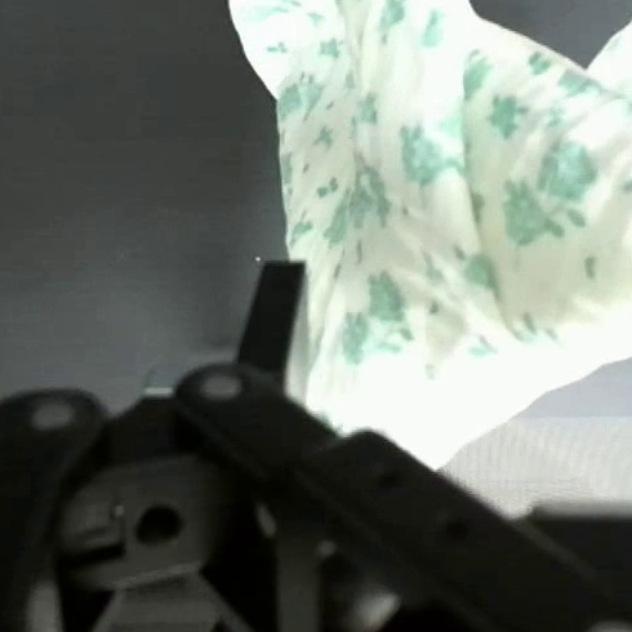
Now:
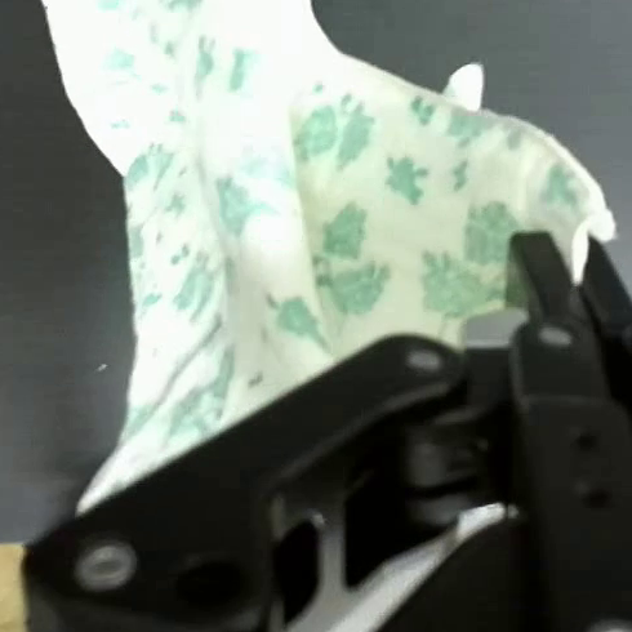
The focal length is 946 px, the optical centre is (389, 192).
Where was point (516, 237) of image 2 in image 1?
moved
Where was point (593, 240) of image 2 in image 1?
moved
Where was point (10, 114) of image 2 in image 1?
[181, 10]
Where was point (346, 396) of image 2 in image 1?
on the gripper
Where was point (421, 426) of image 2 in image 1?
on the gripper
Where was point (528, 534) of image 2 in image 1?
on the gripper
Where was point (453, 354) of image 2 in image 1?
on the gripper
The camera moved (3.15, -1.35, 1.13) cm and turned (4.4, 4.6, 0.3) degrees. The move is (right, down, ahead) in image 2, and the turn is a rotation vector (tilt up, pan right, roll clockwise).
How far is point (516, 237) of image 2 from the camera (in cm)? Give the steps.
In image 1: it moved, so can't triangulate
Estimated depth: about 16.3 cm
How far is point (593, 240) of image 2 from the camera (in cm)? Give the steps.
In image 1: it moved, so can't triangulate
Estimated depth: about 16.2 cm
